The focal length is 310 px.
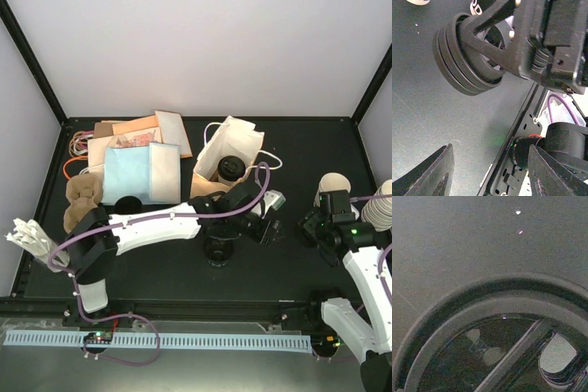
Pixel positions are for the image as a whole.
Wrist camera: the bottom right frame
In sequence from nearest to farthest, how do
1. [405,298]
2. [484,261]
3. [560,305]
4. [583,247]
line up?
1. [560,305]
2. [583,247]
3. [484,261]
4. [405,298]

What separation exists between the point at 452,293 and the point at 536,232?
129 mm

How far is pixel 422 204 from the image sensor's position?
25.2 centimetres

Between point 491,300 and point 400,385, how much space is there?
0.141 feet

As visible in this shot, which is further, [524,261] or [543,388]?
[524,261]

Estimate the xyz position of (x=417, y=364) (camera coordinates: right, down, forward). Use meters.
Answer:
(-0.022, 0.022, 0.095)

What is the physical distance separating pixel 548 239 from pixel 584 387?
139 mm

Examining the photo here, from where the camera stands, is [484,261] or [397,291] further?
[397,291]

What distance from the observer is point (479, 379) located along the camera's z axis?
0.321ft

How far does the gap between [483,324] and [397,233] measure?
0.191m

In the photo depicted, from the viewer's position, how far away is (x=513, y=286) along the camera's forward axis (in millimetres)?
102

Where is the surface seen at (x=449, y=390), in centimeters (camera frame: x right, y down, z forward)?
(-1.3, 3.1, 9.9)

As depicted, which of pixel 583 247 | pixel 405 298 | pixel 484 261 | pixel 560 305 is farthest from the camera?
pixel 405 298

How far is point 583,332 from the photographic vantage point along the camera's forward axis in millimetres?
87

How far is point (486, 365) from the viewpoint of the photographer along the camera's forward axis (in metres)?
0.097

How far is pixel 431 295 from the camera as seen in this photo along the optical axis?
0.817 feet

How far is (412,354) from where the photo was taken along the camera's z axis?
104 millimetres

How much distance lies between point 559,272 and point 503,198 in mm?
68

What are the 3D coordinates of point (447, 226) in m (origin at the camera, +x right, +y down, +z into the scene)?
(-0.032, -0.052, 0.243)

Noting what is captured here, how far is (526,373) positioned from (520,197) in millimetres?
155

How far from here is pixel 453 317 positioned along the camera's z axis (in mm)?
93

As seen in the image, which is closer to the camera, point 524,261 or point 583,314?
point 583,314

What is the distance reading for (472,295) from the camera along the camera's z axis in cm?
10.2
